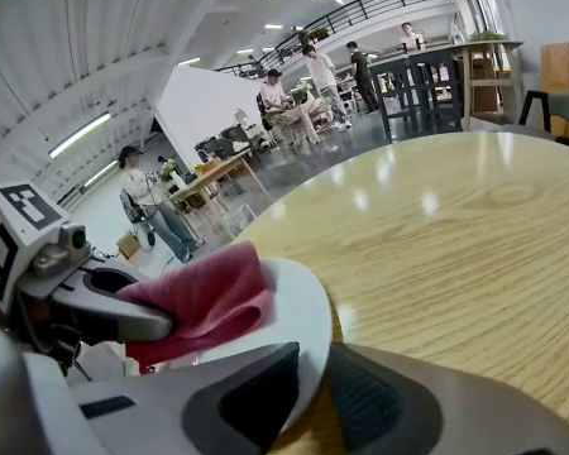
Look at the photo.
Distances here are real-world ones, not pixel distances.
distance from the spot at [440, 344] to the spot at [286, 349]?
Answer:
roughly 8.5 cm
How far does the spot at [286, 349] lie from the point of view of this shot?
Answer:
Its depth is about 8.9 cm.
closest to cam between the spot at [376, 119] and the spot at [374, 267]?
Answer:
The spot at [374, 267] is closer.
What distance separates the spot at [344, 235] from the camera?
Answer:
Around 17.7 cm.
Tell me the distance between the spot at [376, 119] and the spot at [325, 87].
Answer:
Somewhere around 104.5 cm.
Does the spot at [325, 87] lie farther from the camera than the spot at [440, 344]?
Answer:
yes
What distance is there between the spot at [344, 235] and the spot at [374, 267]?
Answer:
They're about 5.2 cm apart.
